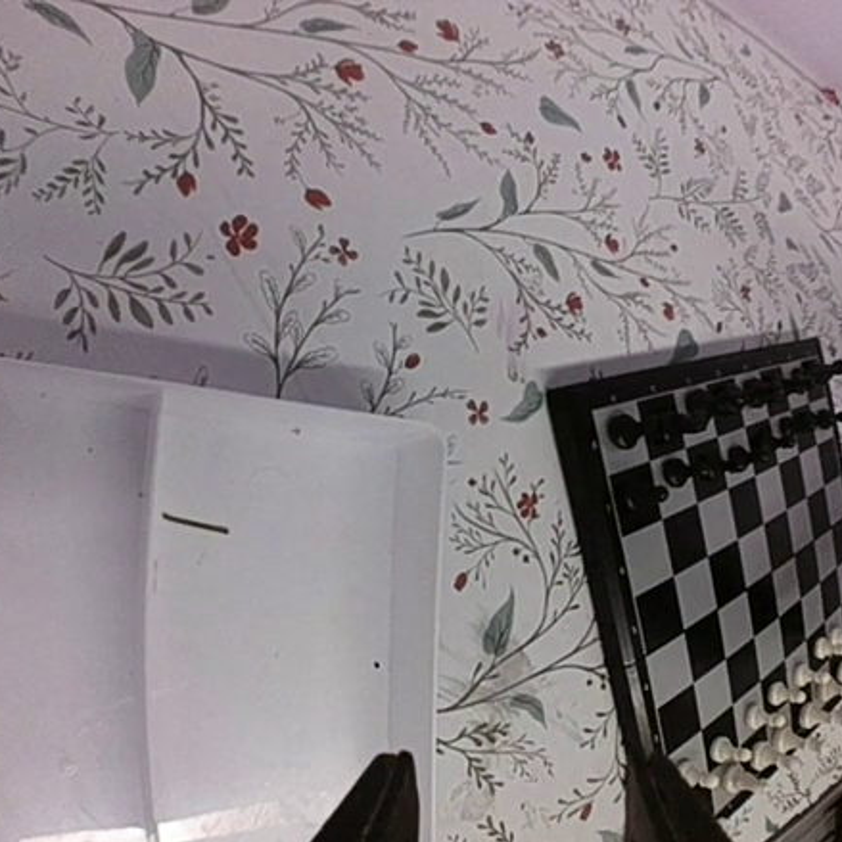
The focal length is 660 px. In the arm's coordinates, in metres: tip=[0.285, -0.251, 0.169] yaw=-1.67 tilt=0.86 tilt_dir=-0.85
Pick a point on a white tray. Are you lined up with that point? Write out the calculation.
White tray: pixel (152, 695)
Where the gripper would land if it went straight down: (250, 642)
Error right in the image ~ -0.038 m
Error up in the image ~ -0.019 m
Image right, in the arm's axes = (cos(yaw), sin(yaw)) = (cos(-1.67), sin(-1.67)) = (-0.099, -0.995)
Image up, in the arm's axes = (-sin(yaw), cos(yaw)) = (0.995, -0.099)
Move = error right * image right + error up * image up = -0.038 * (-0.099, -0.995) + (-0.019) * (0.995, -0.099) = (-0.015, 0.040) m
New position = tip + move = (0.285, -0.251) + (-0.015, 0.040) = (0.270, -0.211) m
Distance to move = sqrt((-0.015)**2 + 0.040**2) = 0.043 m
Lined up (within 0.02 m)? 0.043 >= 0.02, so no
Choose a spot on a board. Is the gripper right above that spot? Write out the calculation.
Board: pixel (724, 574)
Where the gripper would land if it went straight down: (250, 642)
Error right in the image ~ 0.260 m
Error up in the image ~ 0.018 m
Image right, in the arm's axes = (cos(yaw), sin(yaw)) = (cos(-1.67), sin(-1.67)) = (-0.099, -0.995)
Image up, in the arm's axes = (-sin(yaw), cos(yaw)) = (0.995, -0.099)
Move = error right * image right + error up * image up = 0.260 * (-0.099, -0.995) + 0.018 * (0.995, -0.099) = (-0.008, -0.260) m
New position = tip + move = (0.285, -0.251) + (-0.008, -0.260) = (0.277, -0.511) m
Distance to move = sqrt((-0.008)**2 + (-0.260)**2) = 0.260 m
Lined up (within 0.02 m)? 0.260 >= 0.02, so no
